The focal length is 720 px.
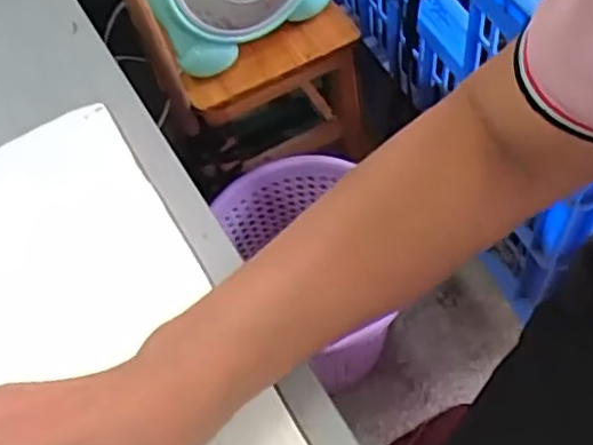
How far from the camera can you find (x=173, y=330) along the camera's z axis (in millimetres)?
311

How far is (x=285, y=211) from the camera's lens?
1037 mm

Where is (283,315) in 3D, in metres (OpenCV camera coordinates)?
(-0.005, 0.039, 0.309)

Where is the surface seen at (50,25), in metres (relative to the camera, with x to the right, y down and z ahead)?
(-0.167, -0.134, 0.486)

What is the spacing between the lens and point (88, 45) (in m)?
0.475

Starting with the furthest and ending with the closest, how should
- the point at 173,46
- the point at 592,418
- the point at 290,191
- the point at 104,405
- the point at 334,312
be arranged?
the point at 290,191, the point at 173,46, the point at 592,418, the point at 334,312, the point at 104,405

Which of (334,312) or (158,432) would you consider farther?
(334,312)

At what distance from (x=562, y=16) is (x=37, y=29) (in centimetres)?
35.1

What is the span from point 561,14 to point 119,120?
0.258 metres

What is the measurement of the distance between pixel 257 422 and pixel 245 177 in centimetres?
64.0

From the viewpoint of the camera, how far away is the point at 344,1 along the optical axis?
3.699ft

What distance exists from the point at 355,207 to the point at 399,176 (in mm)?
27

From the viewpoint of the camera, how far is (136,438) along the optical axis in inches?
10.82

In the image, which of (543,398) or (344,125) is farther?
(344,125)

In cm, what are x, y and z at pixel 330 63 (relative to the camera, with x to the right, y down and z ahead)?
(4.3, -19.7, 88.1)

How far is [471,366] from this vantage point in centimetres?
108.4

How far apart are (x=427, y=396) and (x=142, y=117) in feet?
2.496

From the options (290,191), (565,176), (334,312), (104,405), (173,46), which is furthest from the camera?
(290,191)

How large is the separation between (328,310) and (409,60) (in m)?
0.728

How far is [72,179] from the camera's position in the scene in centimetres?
40.7

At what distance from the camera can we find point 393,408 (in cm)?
105.9

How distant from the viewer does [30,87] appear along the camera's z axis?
1.502 ft

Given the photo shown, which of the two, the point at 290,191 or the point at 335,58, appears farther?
the point at 290,191
